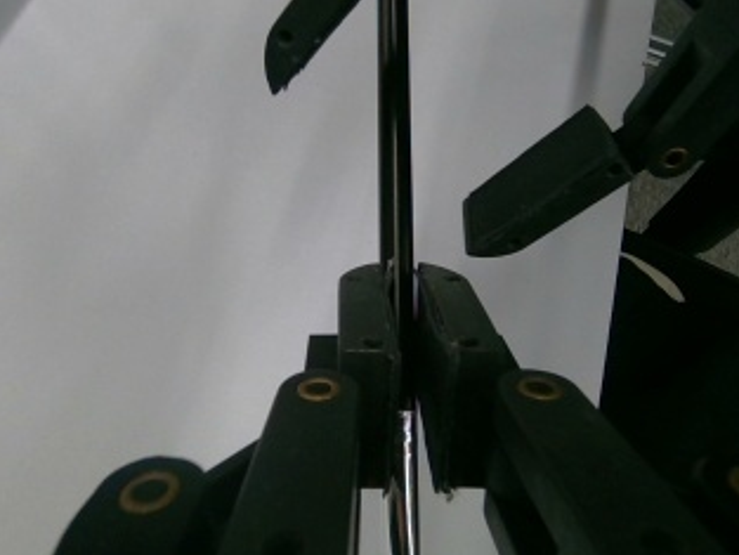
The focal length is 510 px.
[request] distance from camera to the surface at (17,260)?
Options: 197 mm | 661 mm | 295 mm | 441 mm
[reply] 197 mm
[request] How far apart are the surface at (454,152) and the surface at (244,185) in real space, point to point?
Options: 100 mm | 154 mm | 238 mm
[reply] 100 mm
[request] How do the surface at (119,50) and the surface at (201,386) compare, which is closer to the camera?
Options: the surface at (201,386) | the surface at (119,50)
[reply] the surface at (201,386)
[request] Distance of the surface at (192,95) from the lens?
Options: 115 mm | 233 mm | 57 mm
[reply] 233 mm
